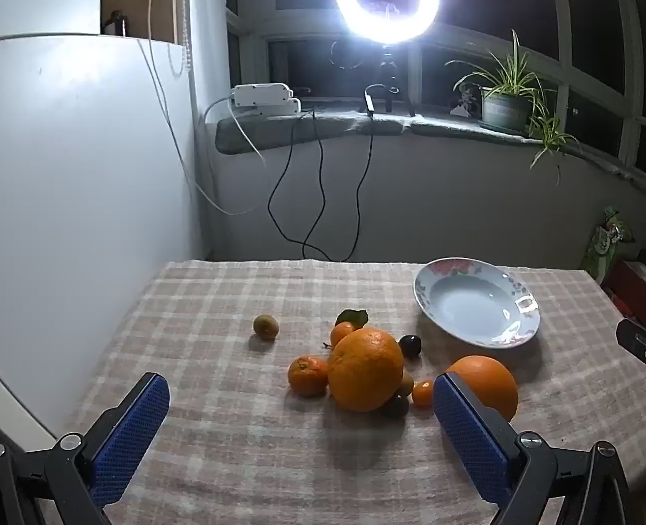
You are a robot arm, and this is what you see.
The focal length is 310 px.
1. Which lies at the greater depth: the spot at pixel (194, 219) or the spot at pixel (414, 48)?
The spot at pixel (414, 48)
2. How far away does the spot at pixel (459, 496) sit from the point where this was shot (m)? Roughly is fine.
Around 0.18 metres
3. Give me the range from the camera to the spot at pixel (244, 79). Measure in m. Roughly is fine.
Around 1.15 metres
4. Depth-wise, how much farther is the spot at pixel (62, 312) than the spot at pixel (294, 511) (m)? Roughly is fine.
Around 0.08 metres
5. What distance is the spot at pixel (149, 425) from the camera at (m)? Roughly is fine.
Around 0.08 metres
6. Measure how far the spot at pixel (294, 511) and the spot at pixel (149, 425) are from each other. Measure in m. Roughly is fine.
Around 0.17 metres
